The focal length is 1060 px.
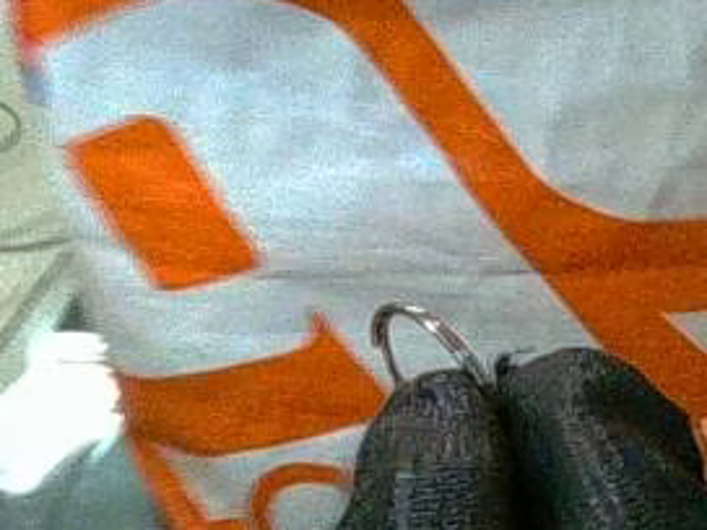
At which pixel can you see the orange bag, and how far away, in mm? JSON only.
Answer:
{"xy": [443, 29], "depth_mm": 248}

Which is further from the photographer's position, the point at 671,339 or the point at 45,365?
the point at 45,365

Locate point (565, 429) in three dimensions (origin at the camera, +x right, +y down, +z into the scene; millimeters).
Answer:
(16, 13, 79)

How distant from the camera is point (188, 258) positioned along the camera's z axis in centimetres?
29.5

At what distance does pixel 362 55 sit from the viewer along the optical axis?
257mm

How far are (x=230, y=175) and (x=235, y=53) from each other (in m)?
0.033

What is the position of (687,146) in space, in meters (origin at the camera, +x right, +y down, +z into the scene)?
(0.081, -0.029, 0.252)

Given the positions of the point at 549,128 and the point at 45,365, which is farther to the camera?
the point at 45,365

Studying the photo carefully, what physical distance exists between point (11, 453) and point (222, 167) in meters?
0.221

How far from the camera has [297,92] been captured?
0.266 meters

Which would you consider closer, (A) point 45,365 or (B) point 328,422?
(B) point 328,422

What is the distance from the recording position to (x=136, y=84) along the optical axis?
0.278 m

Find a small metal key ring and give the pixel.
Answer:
(430,336)

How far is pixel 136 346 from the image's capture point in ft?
1.030

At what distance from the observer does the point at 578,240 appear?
0.268m

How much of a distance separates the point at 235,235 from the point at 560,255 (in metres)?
0.087

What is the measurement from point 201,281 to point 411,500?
233 mm

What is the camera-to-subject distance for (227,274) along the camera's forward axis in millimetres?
293

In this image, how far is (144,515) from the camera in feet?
1.344
